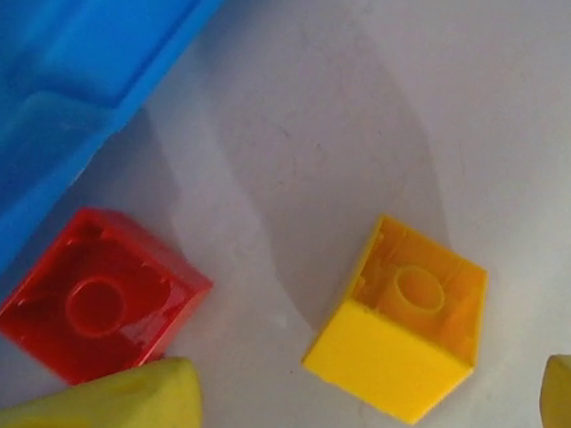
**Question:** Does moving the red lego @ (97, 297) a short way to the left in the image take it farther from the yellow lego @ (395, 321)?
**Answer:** Yes.

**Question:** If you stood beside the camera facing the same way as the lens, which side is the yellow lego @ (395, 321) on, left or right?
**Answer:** Right.

